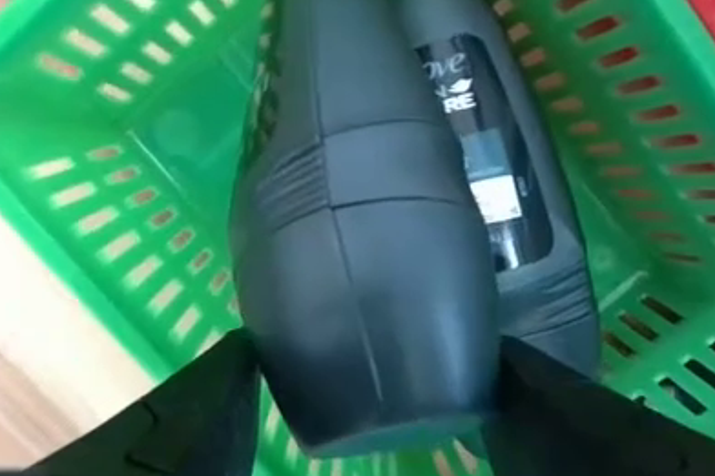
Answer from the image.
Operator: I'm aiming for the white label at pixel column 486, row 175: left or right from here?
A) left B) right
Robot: B
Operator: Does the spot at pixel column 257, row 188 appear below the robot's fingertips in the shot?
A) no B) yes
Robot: A
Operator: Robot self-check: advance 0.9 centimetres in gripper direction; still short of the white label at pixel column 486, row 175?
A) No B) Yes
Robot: B
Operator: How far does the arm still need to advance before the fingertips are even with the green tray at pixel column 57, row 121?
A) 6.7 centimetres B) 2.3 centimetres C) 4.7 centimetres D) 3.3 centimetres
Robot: D
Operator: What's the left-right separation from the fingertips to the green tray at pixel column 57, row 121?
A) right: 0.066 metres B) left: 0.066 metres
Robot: B
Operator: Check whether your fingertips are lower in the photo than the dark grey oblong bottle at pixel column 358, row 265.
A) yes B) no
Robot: A
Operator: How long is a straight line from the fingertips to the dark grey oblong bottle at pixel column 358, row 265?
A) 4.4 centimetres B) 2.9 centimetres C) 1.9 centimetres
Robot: B
